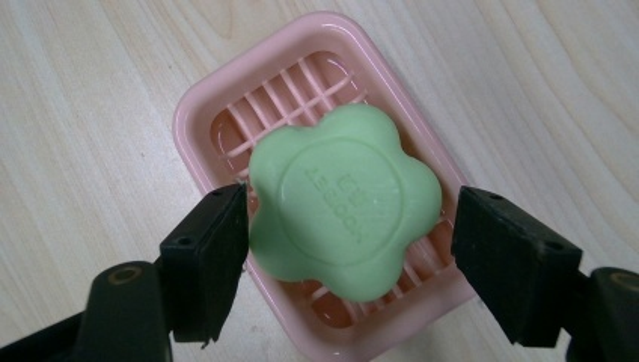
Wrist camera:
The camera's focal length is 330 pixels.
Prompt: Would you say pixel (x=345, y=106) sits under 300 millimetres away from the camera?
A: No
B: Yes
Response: B

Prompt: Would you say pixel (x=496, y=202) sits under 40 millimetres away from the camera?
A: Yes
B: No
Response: B

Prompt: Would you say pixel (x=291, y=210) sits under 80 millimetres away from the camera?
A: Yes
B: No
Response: B

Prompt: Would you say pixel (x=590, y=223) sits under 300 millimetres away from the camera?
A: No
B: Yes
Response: B

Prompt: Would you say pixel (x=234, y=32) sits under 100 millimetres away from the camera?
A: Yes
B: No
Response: B

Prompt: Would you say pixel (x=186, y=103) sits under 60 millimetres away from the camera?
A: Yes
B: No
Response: B

